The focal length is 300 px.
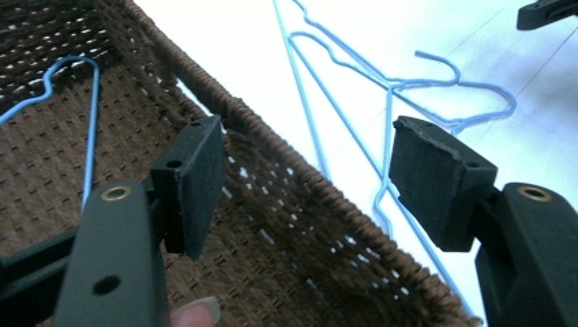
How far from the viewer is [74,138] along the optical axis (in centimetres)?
27.2

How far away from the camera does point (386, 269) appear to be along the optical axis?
12.7cm

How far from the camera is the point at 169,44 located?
0.190 meters

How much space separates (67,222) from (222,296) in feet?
0.454

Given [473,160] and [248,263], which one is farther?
[248,263]

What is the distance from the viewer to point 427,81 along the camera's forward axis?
343 mm

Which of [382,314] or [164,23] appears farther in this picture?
[164,23]

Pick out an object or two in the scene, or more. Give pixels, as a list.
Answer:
- hangers (409, 85)

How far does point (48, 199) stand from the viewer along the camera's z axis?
0.792 ft

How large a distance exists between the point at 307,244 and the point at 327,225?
3.7cm

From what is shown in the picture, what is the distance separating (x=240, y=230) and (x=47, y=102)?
0.237 meters

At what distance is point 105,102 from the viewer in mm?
296

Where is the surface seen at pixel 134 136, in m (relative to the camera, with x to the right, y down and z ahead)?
(-0.145, -0.025, 0.277)

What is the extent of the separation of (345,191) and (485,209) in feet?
0.626

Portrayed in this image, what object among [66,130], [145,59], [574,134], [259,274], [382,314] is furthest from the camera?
[574,134]

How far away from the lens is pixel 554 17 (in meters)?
0.255

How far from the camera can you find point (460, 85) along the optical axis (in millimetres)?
346

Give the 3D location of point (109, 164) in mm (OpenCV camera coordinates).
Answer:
(-159, 0, 261)
